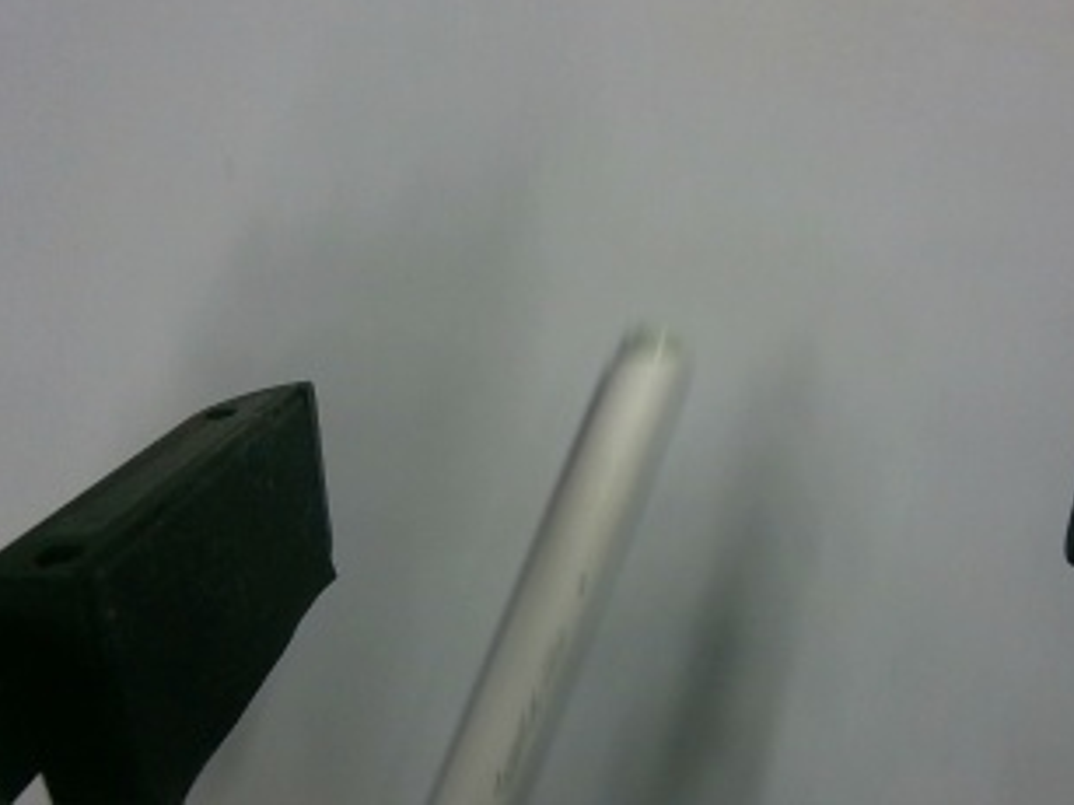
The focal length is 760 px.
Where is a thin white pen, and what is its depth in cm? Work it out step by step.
Position in the image: (571, 572)
Opposite edges: (527, 559), (605, 590)
Span in the image = √((605 - 527)² + (590 - 559)²) = 84 px
Physical span ≈ 1.7 cm
Depth = focal length · physical span / span in the image = 760 · 1.7 / 84 = 15.4 cm
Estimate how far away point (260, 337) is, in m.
0.17
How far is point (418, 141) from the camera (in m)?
0.18
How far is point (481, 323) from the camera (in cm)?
16.6
